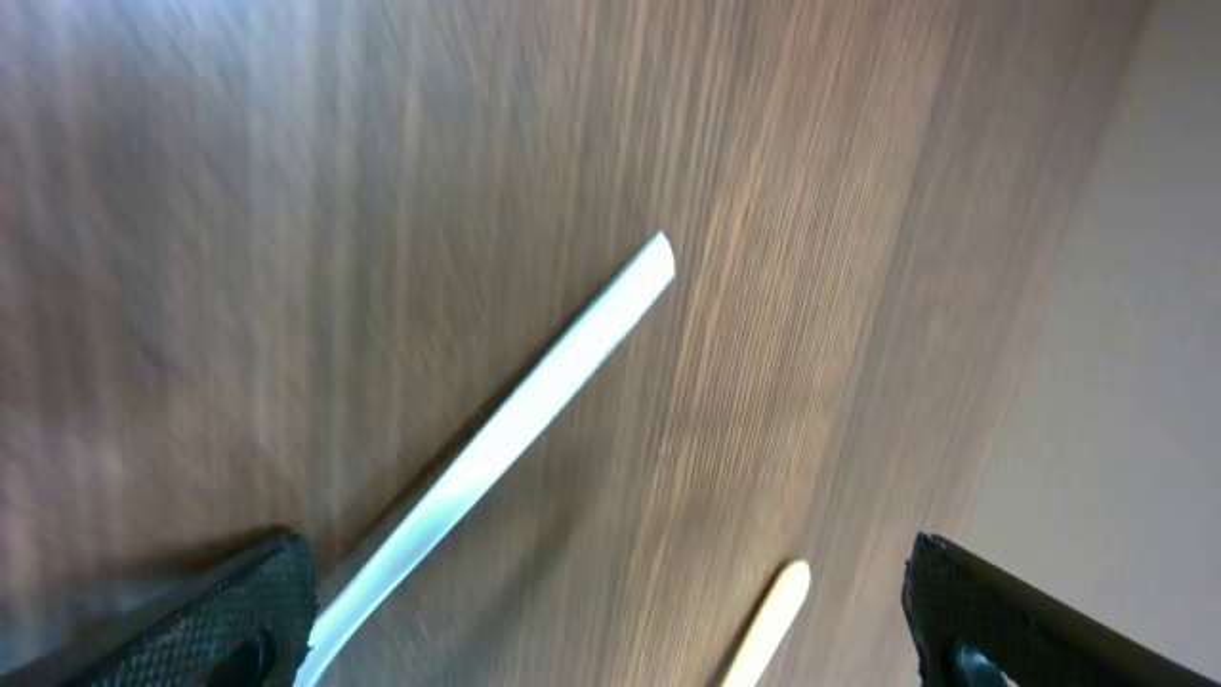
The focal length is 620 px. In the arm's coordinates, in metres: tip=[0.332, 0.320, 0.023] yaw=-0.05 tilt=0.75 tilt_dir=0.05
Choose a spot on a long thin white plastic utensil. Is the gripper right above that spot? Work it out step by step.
Long thin white plastic utensil: at (561, 373)
Where the gripper would land: (477, 464)
Error right in the picture ~ 0.021 m
Error up in the picture ~ 0.013 m
Picture right, in the arm's axes = (cos(yaw), sin(yaw)) = (cos(-0.05), sin(-0.05)) = (0.999, -0.050)
Picture up, in the arm's axes = (-sin(yaw), cos(yaw)) = (0.050, 0.999)
Move = error right * picture right + error up * picture up = 0.021 * (0.999, -0.050) + 0.013 * (0.050, 0.999) = (0.022, 0.012) m
Target = tip + move = (0.332, 0.320) + (0.022, 0.012) = (0.354, 0.332) m
Distance to move = sqrt(0.022**2 + 0.012**2) = 0.025 m
Lined up (within 0.02 m)? 0.025 >= 0.02, so no
